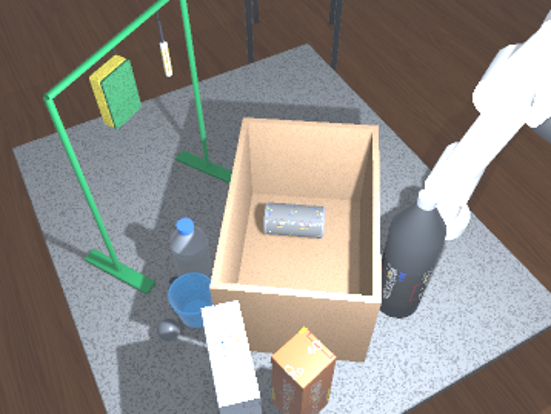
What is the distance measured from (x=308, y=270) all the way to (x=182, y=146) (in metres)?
0.452

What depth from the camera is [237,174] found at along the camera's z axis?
1016 mm

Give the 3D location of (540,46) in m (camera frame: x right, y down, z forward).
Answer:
(0.366, -0.221, 0.797)

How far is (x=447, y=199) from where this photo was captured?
1.103 metres

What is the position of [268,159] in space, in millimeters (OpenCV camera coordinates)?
(-15, -98, 1177)

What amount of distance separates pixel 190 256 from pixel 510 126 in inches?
23.19

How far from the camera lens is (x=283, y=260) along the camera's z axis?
1160 millimetres

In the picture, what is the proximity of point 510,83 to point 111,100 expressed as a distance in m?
0.598

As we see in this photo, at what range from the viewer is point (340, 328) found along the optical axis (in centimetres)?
93.5

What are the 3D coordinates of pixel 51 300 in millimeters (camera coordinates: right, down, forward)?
(-760, 318, 1920)

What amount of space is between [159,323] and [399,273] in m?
0.439

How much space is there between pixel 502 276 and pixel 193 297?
60.9cm

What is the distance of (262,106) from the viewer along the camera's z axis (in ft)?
4.751

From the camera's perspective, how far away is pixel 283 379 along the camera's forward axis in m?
0.849

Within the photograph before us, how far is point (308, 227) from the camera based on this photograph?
114.9cm

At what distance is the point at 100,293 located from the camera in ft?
3.674

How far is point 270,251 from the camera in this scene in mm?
1174
